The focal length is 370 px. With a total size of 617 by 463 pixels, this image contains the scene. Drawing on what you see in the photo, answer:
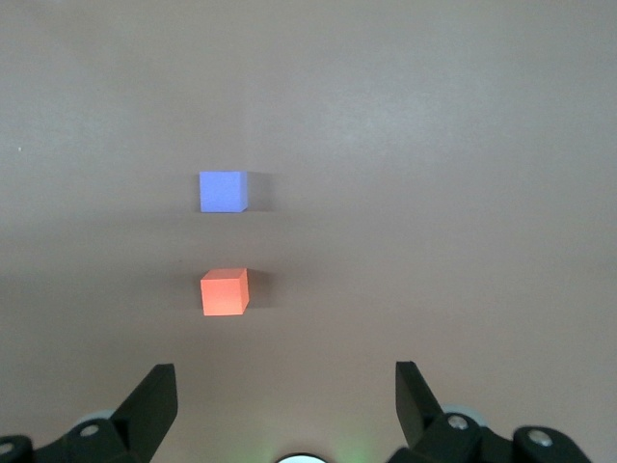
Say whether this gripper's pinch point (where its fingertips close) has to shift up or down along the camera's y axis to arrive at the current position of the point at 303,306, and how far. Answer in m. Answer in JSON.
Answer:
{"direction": "down", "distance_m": 0.069}

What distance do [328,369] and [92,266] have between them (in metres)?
0.46

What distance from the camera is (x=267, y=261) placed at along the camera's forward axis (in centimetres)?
64.0

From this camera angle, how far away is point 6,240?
0.64 meters

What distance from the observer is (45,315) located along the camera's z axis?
0.67 m

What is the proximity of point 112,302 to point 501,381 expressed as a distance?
71.8 cm

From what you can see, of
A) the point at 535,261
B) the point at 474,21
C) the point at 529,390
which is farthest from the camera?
the point at 529,390

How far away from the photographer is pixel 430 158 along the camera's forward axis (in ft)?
1.97

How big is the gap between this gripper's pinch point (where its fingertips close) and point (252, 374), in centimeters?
56.6

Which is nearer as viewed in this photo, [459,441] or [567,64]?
[459,441]

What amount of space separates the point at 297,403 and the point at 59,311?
0.47 meters

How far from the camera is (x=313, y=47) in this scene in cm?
56.9

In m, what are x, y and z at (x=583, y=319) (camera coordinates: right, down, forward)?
(0.478, 0.152, 0.647)

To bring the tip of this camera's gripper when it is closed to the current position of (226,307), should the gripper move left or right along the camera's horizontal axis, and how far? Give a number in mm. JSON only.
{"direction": "left", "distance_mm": 125}

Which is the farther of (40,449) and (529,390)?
(529,390)

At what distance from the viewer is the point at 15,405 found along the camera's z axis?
70.7 centimetres

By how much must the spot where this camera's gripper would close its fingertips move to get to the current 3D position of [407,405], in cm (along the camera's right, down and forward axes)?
(4.6, 0.3, -2.9)

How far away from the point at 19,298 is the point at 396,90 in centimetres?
74.4

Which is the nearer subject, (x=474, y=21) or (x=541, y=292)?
(x=474, y=21)

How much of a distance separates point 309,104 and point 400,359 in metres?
0.47

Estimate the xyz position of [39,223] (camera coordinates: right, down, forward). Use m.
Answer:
(-0.467, -0.017, 0.634)

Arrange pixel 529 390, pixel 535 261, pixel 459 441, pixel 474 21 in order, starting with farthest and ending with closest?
pixel 529 390, pixel 535 261, pixel 474 21, pixel 459 441

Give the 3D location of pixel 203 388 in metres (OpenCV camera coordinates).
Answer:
(-0.200, 0.289, 0.692)

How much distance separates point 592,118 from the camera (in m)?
0.58

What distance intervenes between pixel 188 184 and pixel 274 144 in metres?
0.16

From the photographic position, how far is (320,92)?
582 mm

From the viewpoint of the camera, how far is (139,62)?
1.901 feet
